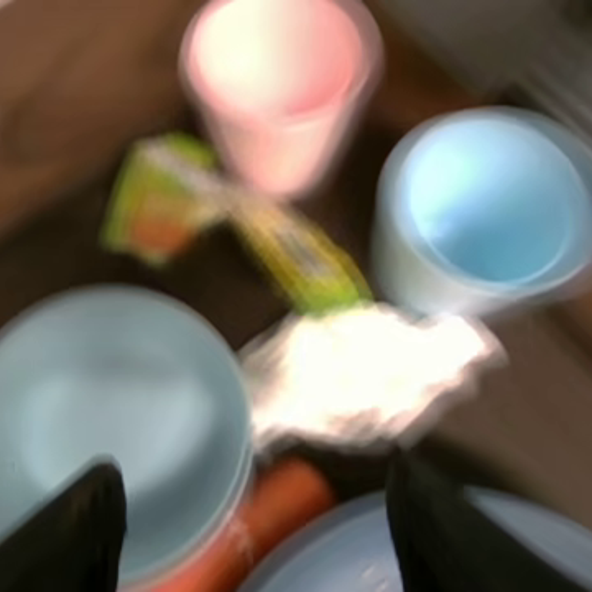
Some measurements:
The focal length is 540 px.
Prompt: Left of the end effector or right of it, where's the small light-blue bowl at (106,379)?
Response: The small light-blue bowl at (106,379)? left.

Prompt: how far is the small light-blue bowl at (106,379) in front of gripper along the direction its pointing
Give it in m.
Response: Something like 0.141 meters.

